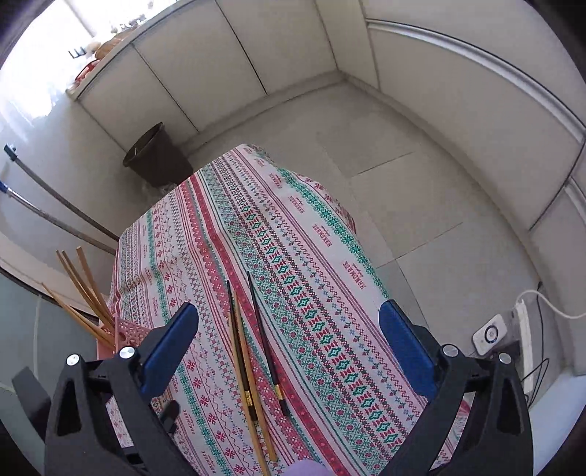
**Question:** Would you say the spot at (x=282, y=429) sits under 0.5 metres away from the camera? (yes/no)
**Answer:** Yes

**Question:** Would you say the spot at (x=370, y=82) sits under 0.3 metres away from the camera? (yes/no)
**Answer:** No

**Question:** Would you say the spot at (x=333, y=224) sits under 0.2 metres away from the camera? (yes/no)
**Answer:** No

**Question:** Would you say the spot at (x=255, y=394) sits under 0.51 metres away from the camera? (yes/no)
**Answer:** Yes

**Question:** Would you say the spot at (x=292, y=162) sits under 2 metres away from the camera? (yes/no)
**Answer:** Yes

**Question:** Would you say the spot at (x=252, y=220) sits under 0.6 metres away from the camera? (yes/no)
**Answer:** Yes

**Question:** How far back from the lens is the spot at (x=284, y=112)? Use meters.
**Answer:** 0.98 metres

